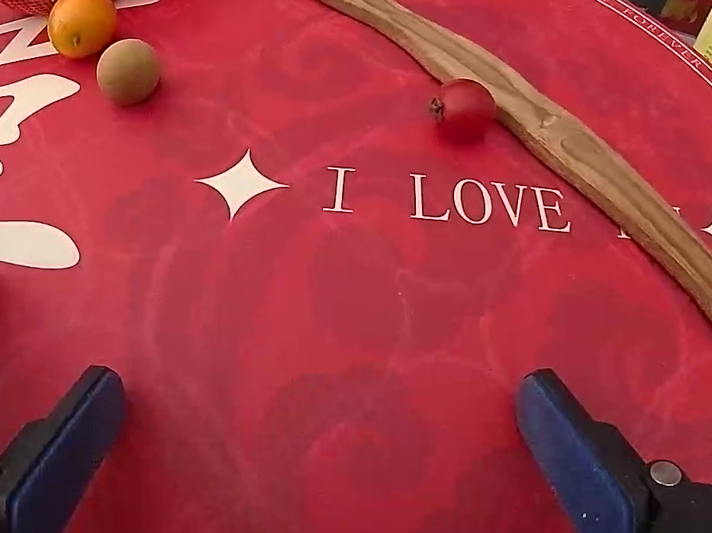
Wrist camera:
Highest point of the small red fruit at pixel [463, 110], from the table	0.7 in
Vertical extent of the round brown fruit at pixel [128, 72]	0.9 in
